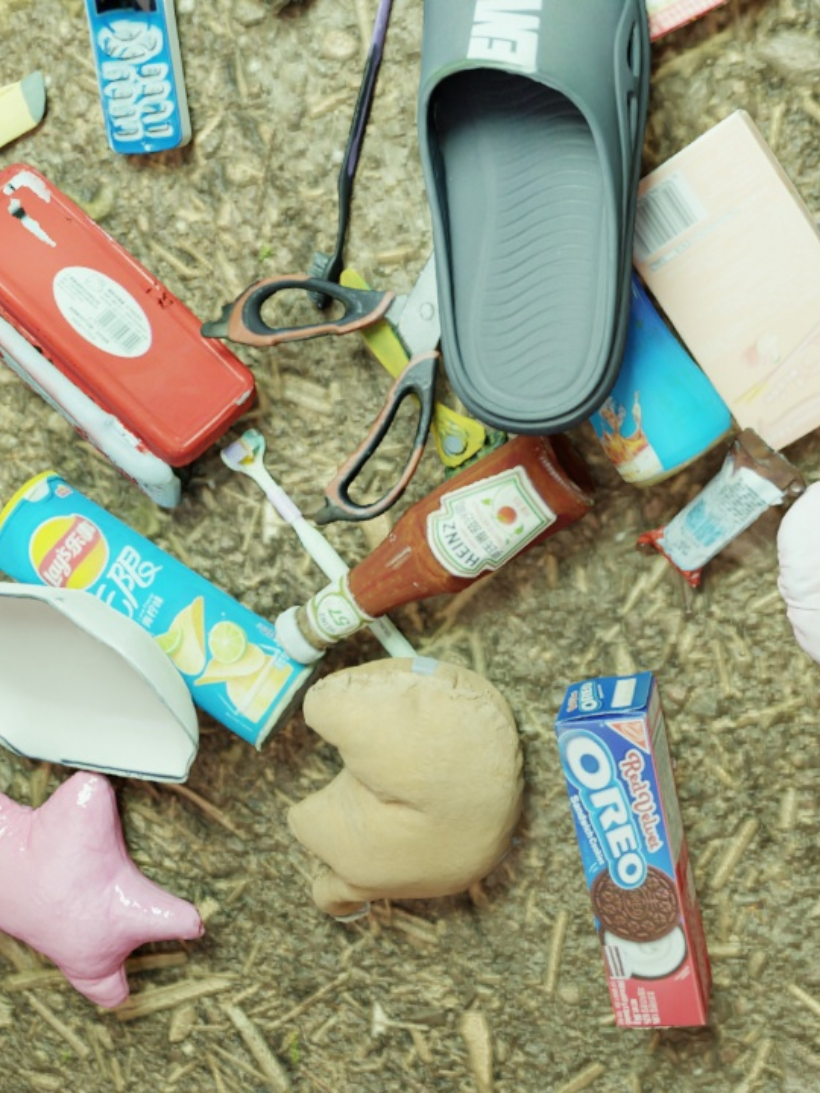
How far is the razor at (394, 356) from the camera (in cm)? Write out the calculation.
Opposite edges: (353, 268), (470, 463)
Actual span across the view ≈ 12.9 cm
Apparent span = √((470 − 353)² + (463 − 268)²) = 227 px
Focal length ≈ 1390 px
Depth = focal length × actual span / apparent span = 1390 × 12.9 / 227 = 79.0 cm
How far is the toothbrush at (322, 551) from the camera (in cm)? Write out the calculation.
Opposite edges: (234, 440), (417, 653)
Actual span across the view ≈ 17.1 cm
Apparent span = √((417 − 234)² + (653 − 440)²) = 281 px
Depth = focal length × actual span / apparent span = 1390 × 17.1 / 281 = 84.6 cm
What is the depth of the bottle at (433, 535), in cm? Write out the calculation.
Opposite edges: (276, 640), (578, 457)
Actual span across the view ≈ 20.2 cm
Apparent span = √((578 − 276)² + (640 − 457)²) = 353 px
Depth = focal length × actual span / apparent span = 1390 × 20.2 / 353 = 79.5 cm
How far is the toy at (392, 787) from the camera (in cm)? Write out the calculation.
Opposite edges: (405, 658), (405, 899)
Actual span across the view ≈ 14.8 cm
Apparent span = 899 − 658 = 241 px
Depth = focal length × actual span / apparent span = 1390 × 14.8 / 241 = 85.4 cm
